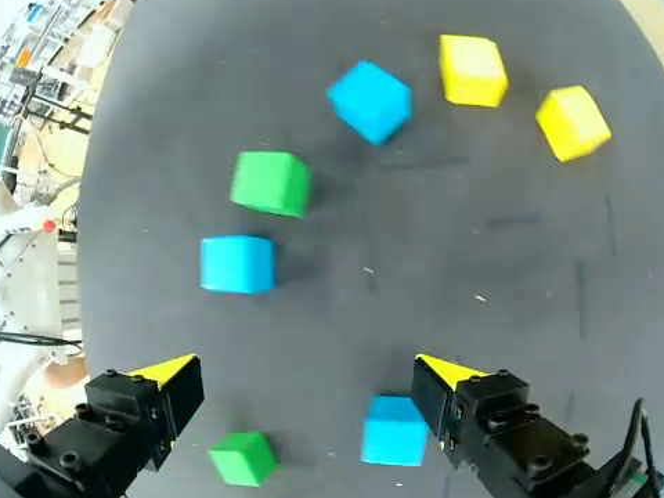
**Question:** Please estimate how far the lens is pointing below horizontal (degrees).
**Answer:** About 74°.

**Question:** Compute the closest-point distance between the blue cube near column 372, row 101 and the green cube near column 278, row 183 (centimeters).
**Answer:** About 3.3 cm.

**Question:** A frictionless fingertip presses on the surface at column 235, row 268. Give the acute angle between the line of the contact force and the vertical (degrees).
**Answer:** About 3°.

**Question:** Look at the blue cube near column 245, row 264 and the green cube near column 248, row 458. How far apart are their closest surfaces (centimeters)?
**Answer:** About 10.3 cm.

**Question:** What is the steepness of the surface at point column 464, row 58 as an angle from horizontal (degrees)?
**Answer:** About 4°.

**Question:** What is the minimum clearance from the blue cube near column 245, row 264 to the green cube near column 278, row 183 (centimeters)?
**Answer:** About 1.4 cm.

